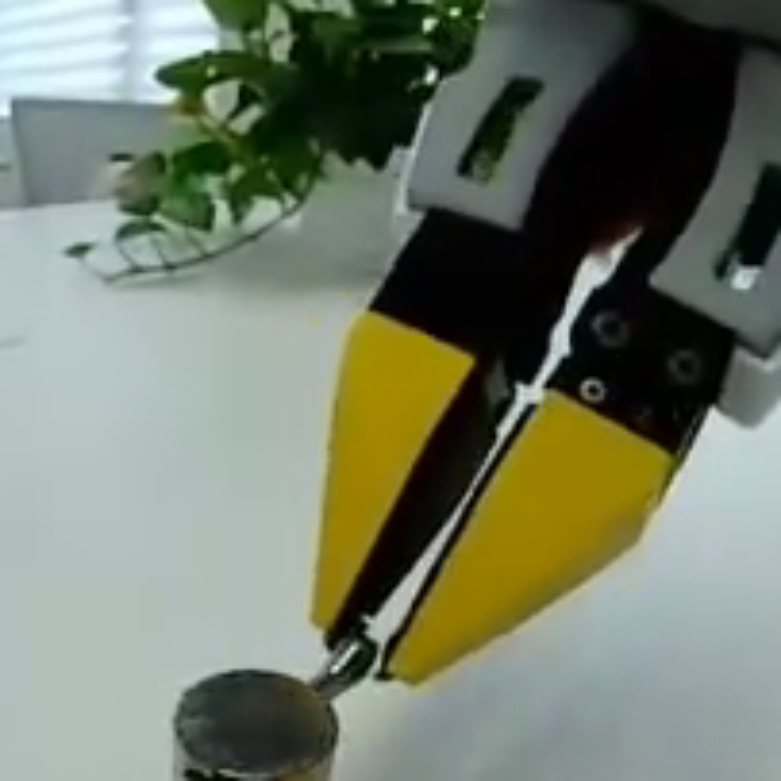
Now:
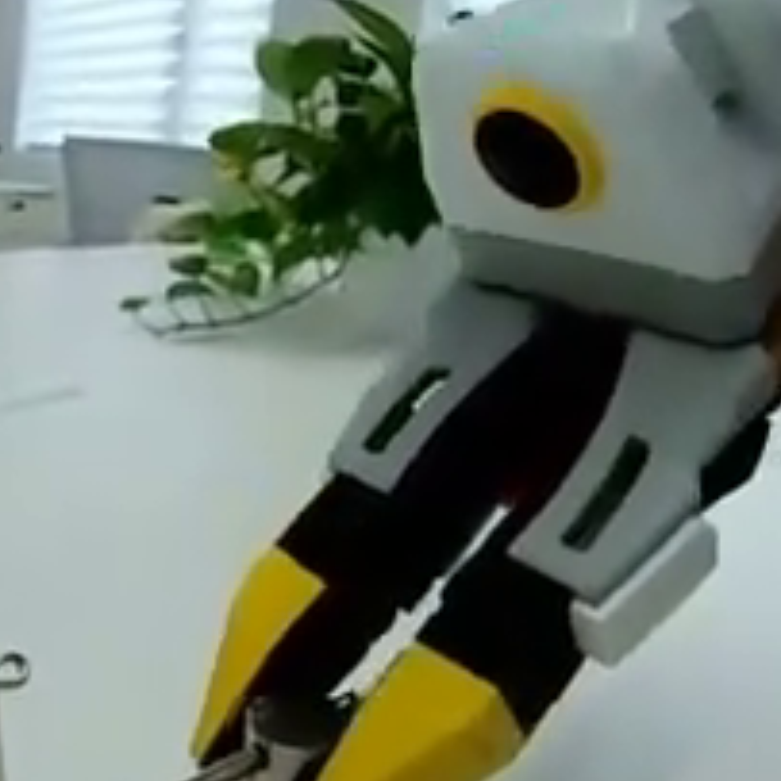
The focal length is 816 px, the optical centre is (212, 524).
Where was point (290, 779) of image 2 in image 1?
out of view
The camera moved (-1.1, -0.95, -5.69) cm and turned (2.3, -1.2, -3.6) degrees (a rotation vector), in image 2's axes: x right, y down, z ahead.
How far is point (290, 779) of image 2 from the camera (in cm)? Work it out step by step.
Match in image 1: out of view, so can't triangulate
Depth ≈ 14.8 cm
